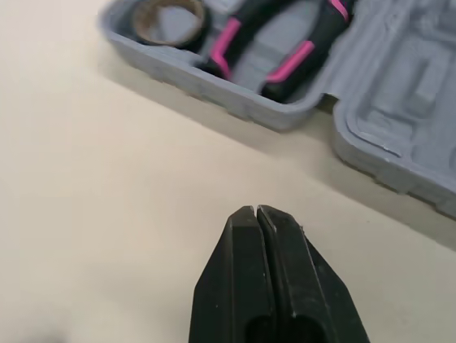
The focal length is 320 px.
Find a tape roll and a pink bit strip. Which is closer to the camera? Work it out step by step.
Tape roll: pixel (187, 0), depth ≈ 16.7 cm
Pink bit strip: pixel (306, 47), depth ≈ 13.9 cm
Depths: 13.9 < 16.7
Closer: pink bit strip
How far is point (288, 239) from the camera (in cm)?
7.3
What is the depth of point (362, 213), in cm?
13.3
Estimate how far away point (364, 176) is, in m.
0.139
